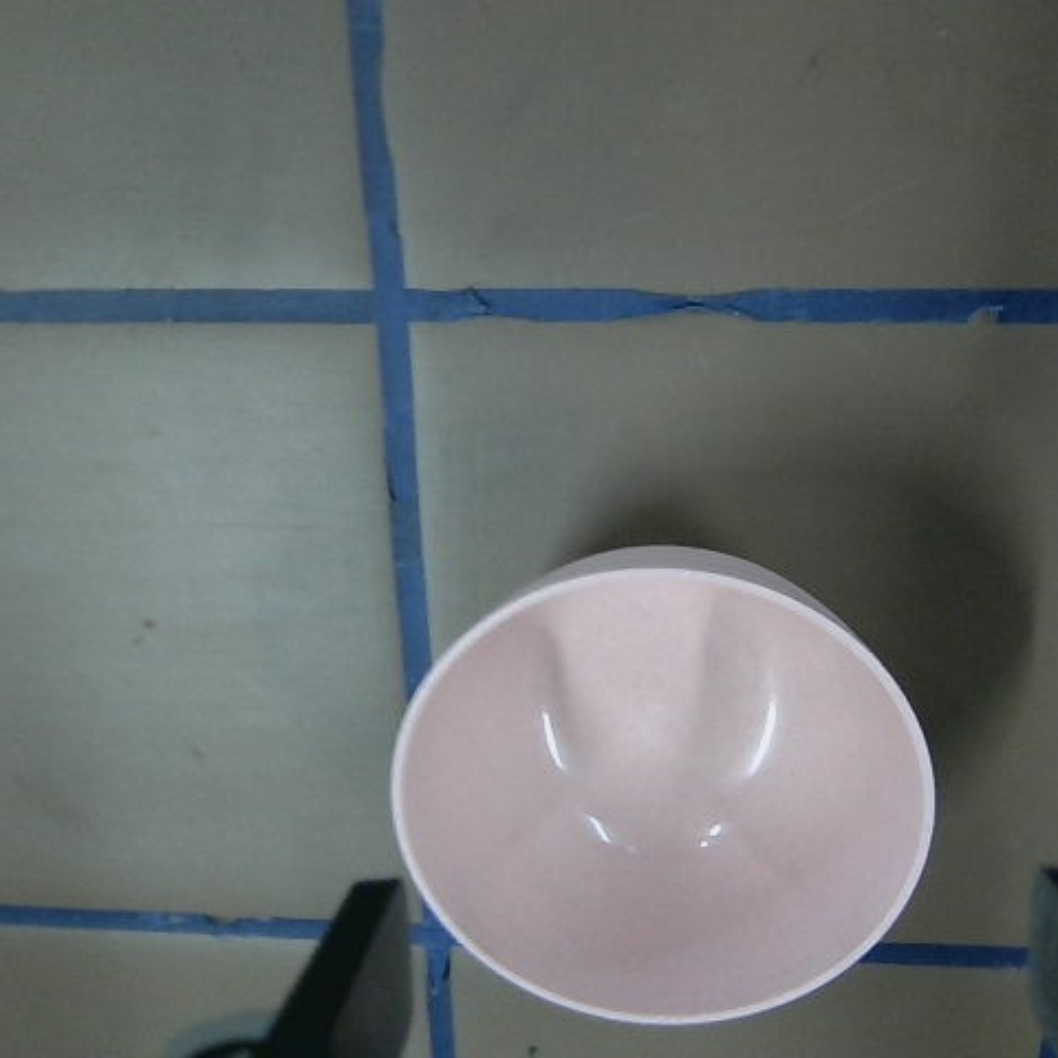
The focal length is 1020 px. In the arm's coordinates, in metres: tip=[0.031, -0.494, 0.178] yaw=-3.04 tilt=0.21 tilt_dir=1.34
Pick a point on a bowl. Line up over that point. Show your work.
Bowl: pixel (664, 799)
Going straight down, the gripper lands at: (713, 551)
Error right in the picture ≈ -0.016 m
Error up in the picture ≈ -0.092 m
Picture right, in the arm's axes = (cos(yaw), sin(yaw)) = (cos(-3.04), sin(-3.04)) = (-0.995, -0.101)
Picture up, in the arm's axes = (-sin(yaw), cos(yaw)) = (0.101, -0.995)
Move = error right × picture right + error up × picture up = -0.016 × (-0.995, -0.101) + (-0.092) × (0.101, -0.995) = (0.007, 0.093) m
Target = tip + move = (0.031, -0.494) + (0.007, 0.093) = (0.038, -0.401) m
Distance to move = √(0.007² + 0.093²) = 0.093 m
Already lined up (within 0.02 m)? 0.093 ≥ 0.02, so no
